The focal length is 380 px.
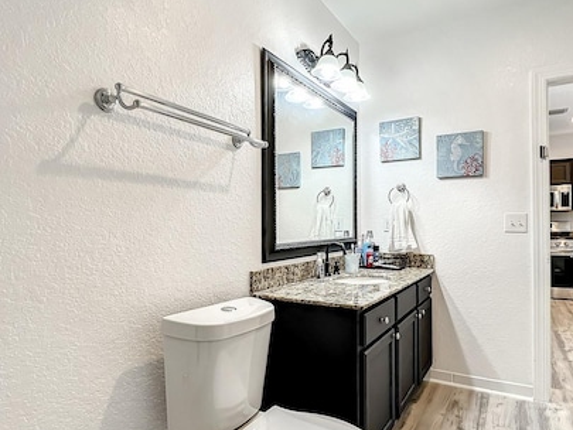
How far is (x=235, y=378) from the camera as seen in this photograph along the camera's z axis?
3.85 feet

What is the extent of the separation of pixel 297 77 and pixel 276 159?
49 cm

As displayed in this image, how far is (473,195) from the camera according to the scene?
7.61ft

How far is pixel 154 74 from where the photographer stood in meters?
1.27

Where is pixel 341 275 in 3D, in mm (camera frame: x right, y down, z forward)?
(333, 358, 2210)

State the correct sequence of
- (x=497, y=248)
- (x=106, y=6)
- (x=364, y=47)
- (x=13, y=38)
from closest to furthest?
(x=13, y=38) < (x=106, y=6) < (x=497, y=248) < (x=364, y=47)

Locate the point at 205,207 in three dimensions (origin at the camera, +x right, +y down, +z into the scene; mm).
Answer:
(-300, -28, 1447)

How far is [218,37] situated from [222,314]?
107 centimetres

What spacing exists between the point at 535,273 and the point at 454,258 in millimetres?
450

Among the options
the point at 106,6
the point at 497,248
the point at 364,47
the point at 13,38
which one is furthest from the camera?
the point at 364,47

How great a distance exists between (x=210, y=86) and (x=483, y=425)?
6.96ft

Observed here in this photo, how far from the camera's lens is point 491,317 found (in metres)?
2.26

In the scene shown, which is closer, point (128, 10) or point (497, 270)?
point (128, 10)

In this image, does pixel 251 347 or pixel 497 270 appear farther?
pixel 497 270

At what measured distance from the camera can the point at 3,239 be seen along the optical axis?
2.95 feet

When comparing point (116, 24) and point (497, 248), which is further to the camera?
point (497, 248)

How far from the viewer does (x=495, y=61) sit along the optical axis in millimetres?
2271

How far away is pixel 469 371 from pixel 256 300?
1728mm

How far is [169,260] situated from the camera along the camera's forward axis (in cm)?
130

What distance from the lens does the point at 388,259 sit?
2519 mm

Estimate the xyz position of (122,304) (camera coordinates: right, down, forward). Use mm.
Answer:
(-486, 270, 1150)

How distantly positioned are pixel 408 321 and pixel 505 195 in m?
1.00

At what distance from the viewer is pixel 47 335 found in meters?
0.97
